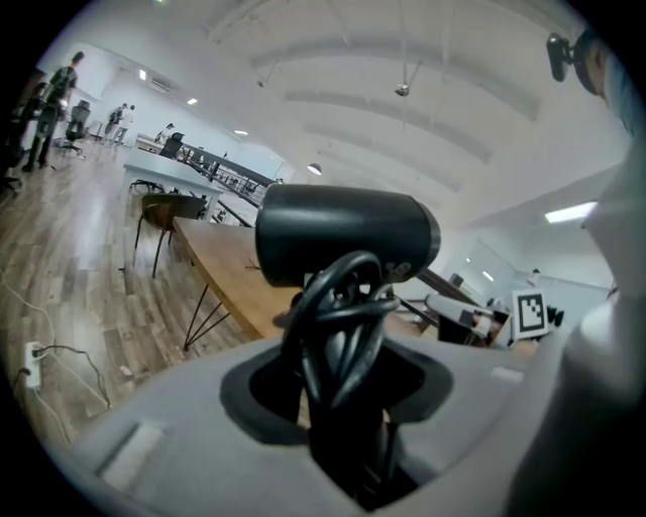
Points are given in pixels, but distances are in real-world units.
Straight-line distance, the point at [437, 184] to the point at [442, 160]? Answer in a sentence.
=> Measured in 3D, the distance from the point at [437, 184] to the point at [442, 160] is 0.954 meters.
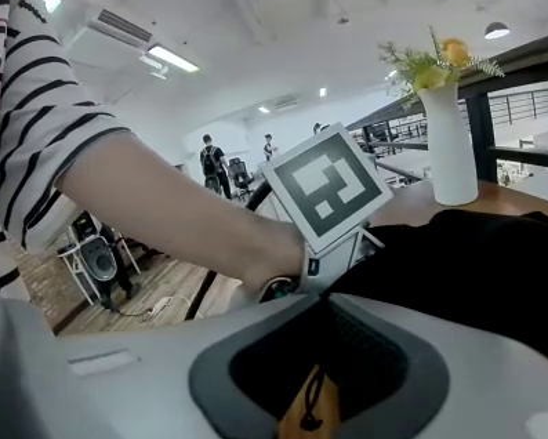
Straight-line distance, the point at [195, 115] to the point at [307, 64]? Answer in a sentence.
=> Measured in 3D, the distance from the point at [195, 115] to the point at [307, 64] is 3.001 meters.
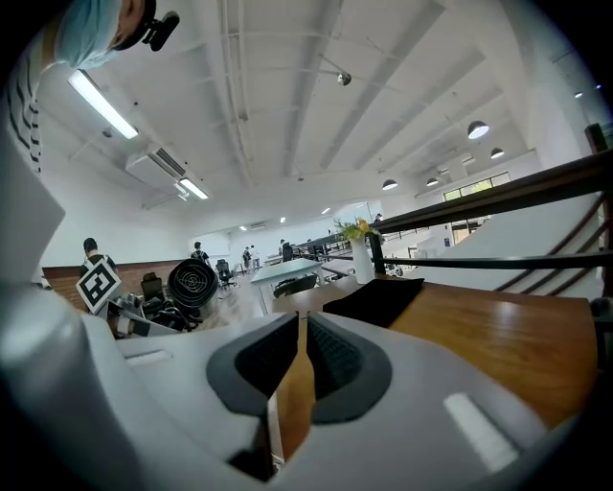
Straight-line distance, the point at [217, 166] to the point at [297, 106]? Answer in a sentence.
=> Measured in 3D, the distance from the point at [217, 166] to the point at [297, 106] is 2.722 meters.
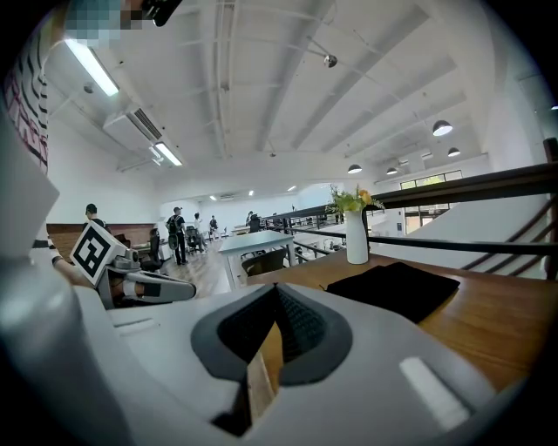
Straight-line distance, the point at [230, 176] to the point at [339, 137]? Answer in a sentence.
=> Measured in 3D, the distance from the point at [230, 176] to the point at [339, 137] is 4.222 meters.
